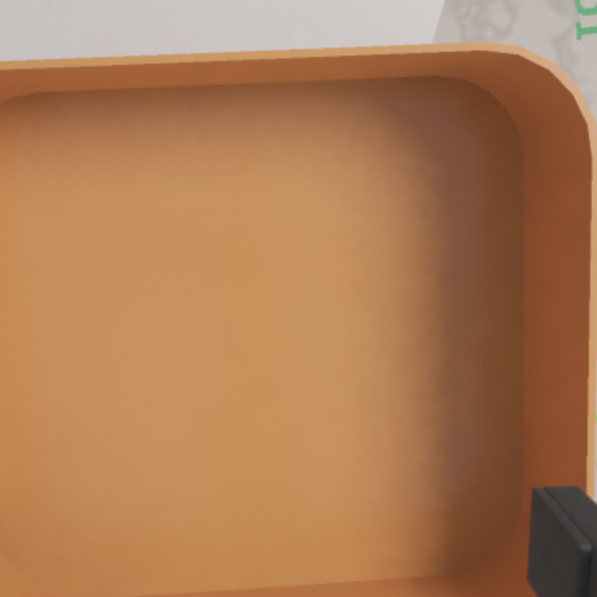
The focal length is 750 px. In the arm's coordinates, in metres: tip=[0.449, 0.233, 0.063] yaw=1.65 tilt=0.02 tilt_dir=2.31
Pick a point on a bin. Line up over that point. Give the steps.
Bin: pixel (238, 323)
Going straight down, the gripper lands at: (236, 336)
Error right in the picture ≈ 0.001 m
Error up in the picture ≈ 0.005 m
Picture right, in the arm's axes = (cos(yaw), sin(yaw)) = (cos(1.65), sin(1.65)) = (-0.079, 0.997)
Picture up, in the arm's axes = (-sin(yaw), cos(yaw)) = (-0.997, -0.079)
Move = error right × picture right + error up × picture up = 0.001 × (-0.079, 0.997) + 0.005 × (-0.997, -0.079) = (-0.005, 0.001) m
New position = tip + move = (0.449, 0.233) + (-0.005, 0.001) = (0.444, 0.234) m
Length of the move = √((-0.005)² + 0.001²) = 0.005 m
Lined up before moving (within 0.02 m)? 0.005 < 0.02, so yes
